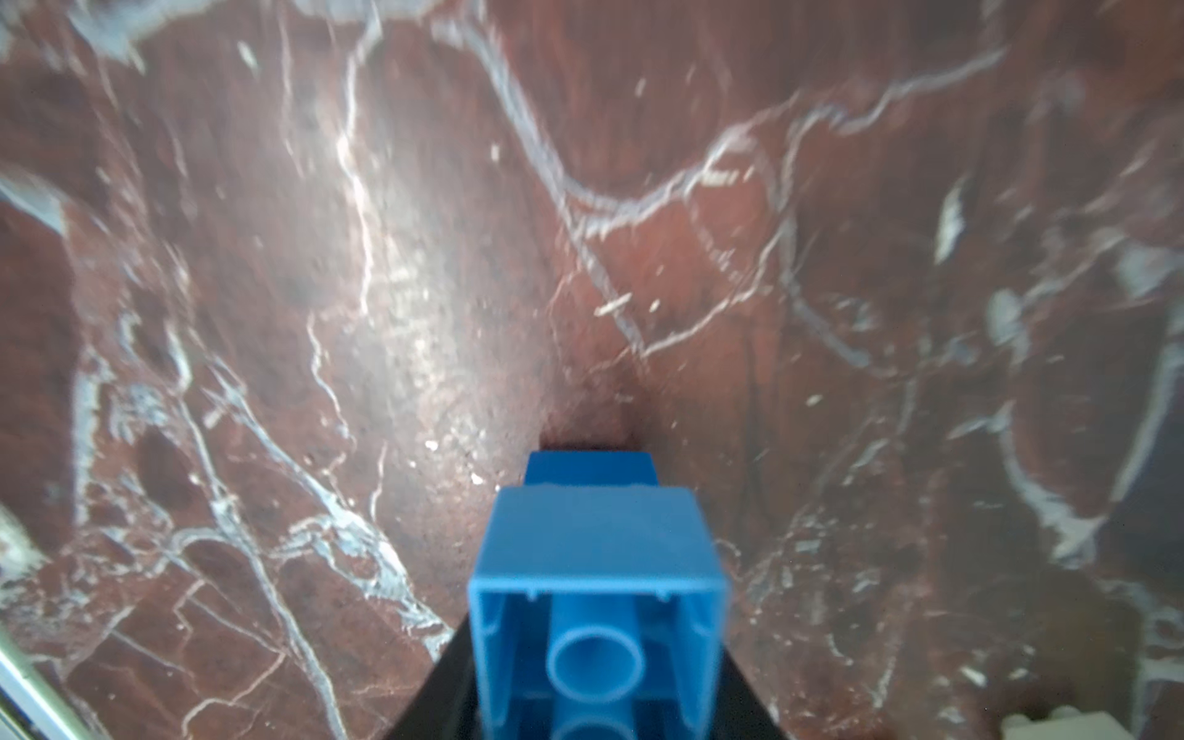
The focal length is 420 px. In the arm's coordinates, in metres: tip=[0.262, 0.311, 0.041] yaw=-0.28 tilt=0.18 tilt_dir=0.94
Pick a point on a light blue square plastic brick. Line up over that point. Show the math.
Light blue square plastic brick: at (599, 577)
Going straight down, the gripper lands at: (579, 520)
Gap right in the picture ≈ -0.001 m
Gap up in the picture ≈ 0.038 m (measured parallel to the ground, though from here the point appears below the landing spot)
Picture right, in the arm's axes = (cos(yaw), sin(yaw)) = (cos(-0.28), sin(-0.28)) = (0.961, -0.276)
Picture up, in the arm's axes = (-sin(yaw), cos(yaw)) = (0.276, 0.961)
Move = gap right · picture right + gap up · picture up = -0.001 · (0.961, -0.276) + 0.038 · (0.276, 0.961) = (0.010, 0.037) m
Target = tip + move = (0.262, 0.311) + (0.010, 0.037) = (0.272, 0.348) m
Length of the move = √(0.010² + 0.037²) = 0.038 m
Lined up already (within 0.02 m)? 0.038 ≥ 0.02, so no
